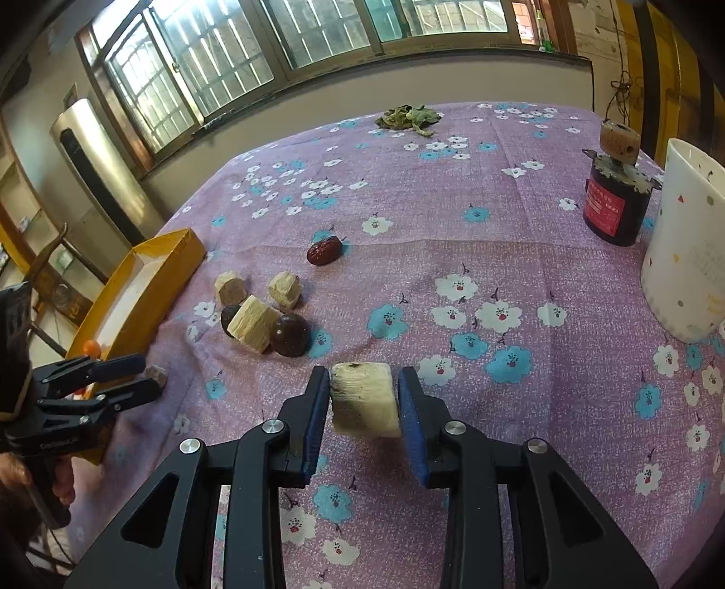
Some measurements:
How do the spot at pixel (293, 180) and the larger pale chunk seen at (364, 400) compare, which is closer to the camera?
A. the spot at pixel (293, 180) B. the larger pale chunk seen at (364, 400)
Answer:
B
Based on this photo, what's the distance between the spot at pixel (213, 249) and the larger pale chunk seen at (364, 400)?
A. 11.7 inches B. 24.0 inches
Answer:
A
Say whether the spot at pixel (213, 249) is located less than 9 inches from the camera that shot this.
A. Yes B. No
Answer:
B
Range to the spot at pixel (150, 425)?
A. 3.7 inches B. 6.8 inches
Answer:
B
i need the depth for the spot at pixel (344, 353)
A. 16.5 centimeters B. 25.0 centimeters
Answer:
A
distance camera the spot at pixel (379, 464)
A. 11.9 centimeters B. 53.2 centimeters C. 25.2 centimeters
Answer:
A
